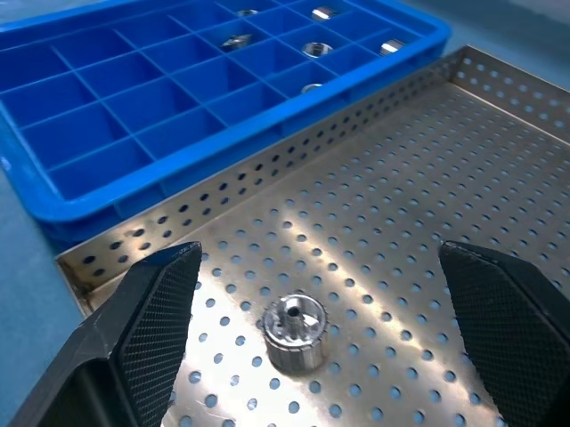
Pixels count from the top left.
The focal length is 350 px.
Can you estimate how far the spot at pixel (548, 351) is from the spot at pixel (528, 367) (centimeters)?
0.7

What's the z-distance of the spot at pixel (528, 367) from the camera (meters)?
0.066

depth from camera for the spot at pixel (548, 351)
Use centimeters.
6.1

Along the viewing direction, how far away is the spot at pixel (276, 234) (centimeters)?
25.8

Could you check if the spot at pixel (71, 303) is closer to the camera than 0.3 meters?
yes

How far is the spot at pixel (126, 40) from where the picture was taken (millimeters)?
339

